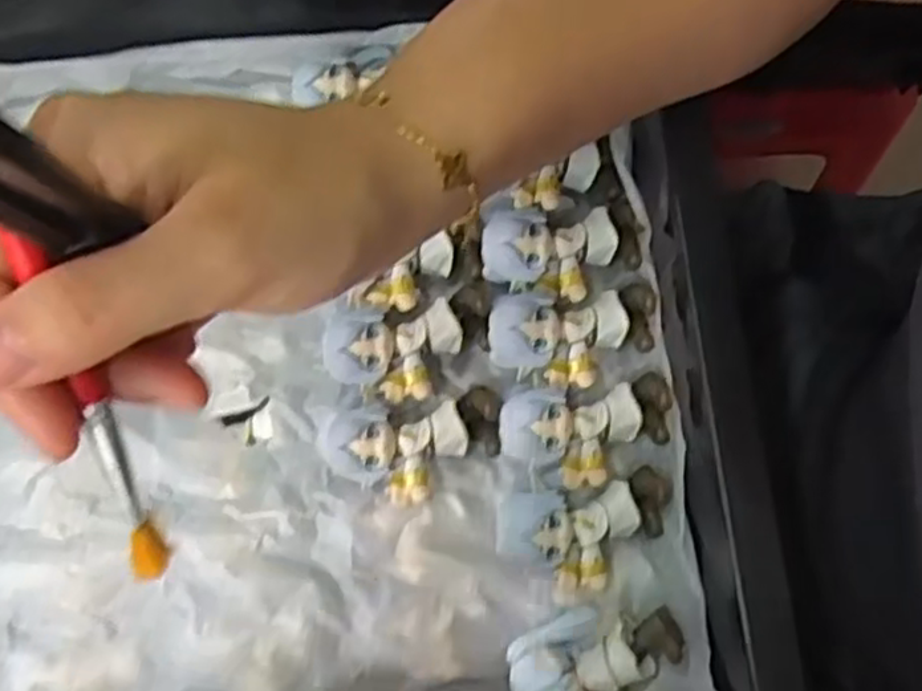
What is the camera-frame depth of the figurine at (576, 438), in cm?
32.0
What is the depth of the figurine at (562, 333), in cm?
32.5
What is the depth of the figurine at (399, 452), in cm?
31.8
